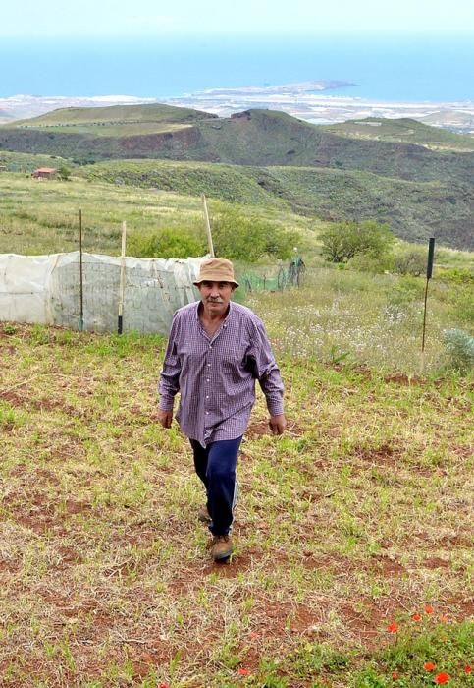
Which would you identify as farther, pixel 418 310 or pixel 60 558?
pixel 418 310

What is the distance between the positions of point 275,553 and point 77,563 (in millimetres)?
1146

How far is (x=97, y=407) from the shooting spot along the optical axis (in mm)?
6887

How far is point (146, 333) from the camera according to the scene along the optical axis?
9695 millimetres

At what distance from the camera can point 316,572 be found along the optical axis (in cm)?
425

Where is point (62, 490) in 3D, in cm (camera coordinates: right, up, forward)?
(-120, -101, 523)

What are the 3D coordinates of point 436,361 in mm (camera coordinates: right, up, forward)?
(2242, -193, 8547)

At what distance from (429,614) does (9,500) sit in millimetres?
2807

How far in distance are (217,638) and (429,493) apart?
90.9 inches

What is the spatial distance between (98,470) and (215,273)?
7.55ft

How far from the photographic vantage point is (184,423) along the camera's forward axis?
13.7ft

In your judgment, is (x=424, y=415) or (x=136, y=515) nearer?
(x=136, y=515)

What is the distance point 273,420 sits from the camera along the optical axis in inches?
164

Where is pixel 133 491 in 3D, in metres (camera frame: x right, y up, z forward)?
(-0.71, -1.02, 5.24)

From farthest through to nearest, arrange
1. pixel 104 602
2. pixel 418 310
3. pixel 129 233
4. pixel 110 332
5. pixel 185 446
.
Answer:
pixel 129 233, pixel 418 310, pixel 110 332, pixel 185 446, pixel 104 602

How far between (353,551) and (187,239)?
541 inches

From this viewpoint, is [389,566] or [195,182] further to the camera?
[195,182]

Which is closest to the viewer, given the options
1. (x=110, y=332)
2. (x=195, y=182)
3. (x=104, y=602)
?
(x=104, y=602)

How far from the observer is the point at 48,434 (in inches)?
245

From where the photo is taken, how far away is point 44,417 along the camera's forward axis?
6.58 meters

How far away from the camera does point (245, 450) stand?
606cm

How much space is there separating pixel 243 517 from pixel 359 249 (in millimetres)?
23588

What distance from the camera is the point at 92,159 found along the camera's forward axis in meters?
71.0
